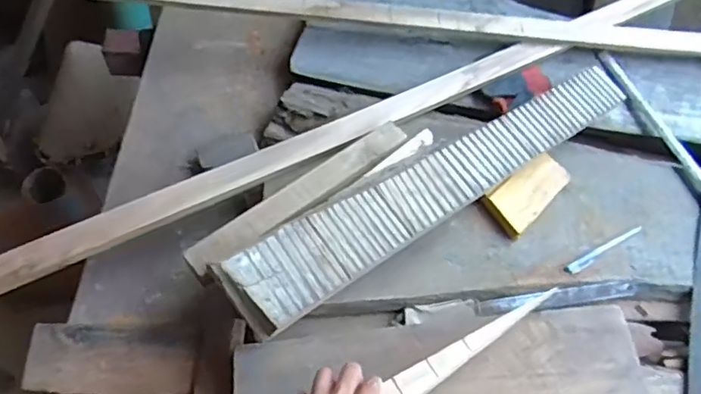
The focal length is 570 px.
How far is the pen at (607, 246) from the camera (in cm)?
72.6
